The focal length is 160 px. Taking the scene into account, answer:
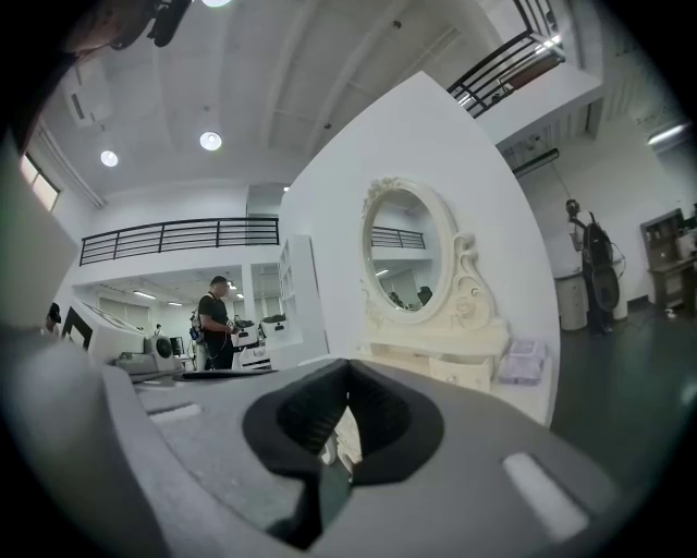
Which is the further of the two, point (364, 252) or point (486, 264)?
point (364, 252)

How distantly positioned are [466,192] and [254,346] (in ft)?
10.34

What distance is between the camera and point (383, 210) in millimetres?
814

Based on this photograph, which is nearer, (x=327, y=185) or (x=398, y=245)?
(x=398, y=245)

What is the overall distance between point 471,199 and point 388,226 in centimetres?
41.8

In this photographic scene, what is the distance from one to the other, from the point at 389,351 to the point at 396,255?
18.97 inches

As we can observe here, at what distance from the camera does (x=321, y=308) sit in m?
1.67

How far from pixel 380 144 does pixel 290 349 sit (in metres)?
1.77

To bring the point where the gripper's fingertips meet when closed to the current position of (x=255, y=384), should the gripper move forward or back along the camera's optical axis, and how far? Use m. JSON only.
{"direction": "back", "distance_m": 0.047}

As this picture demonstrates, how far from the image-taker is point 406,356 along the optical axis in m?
0.66

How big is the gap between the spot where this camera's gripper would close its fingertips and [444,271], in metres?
0.54

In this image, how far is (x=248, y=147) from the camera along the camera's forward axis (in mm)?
3662

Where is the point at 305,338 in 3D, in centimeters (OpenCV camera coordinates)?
(-44.6, 59.0, 154.8)

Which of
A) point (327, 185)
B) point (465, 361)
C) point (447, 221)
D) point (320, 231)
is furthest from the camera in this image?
point (320, 231)

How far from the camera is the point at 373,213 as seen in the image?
850 mm

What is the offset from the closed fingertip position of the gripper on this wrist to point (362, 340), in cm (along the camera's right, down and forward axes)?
(6.7, 26.3, 70.4)

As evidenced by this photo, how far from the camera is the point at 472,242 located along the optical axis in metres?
0.46

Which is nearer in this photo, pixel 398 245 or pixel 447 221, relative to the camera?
pixel 447 221

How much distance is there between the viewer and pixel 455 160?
457 millimetres

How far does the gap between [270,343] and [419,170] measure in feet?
6.78

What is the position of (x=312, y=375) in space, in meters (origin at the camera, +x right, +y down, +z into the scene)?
(-0.021, 0.053, 0.081)

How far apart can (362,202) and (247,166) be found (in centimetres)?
495.4

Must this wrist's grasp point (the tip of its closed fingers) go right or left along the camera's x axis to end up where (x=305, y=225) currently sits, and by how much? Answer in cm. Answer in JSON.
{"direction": "left", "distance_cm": 54.5}

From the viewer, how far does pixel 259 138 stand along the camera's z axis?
3776mm

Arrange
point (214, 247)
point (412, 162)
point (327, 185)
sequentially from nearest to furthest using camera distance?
point (412, 162)
point (327, 185)
point (214, 247)

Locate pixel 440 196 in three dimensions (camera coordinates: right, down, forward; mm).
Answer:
(337, -308, 531)

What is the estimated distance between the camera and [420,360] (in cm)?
59.0
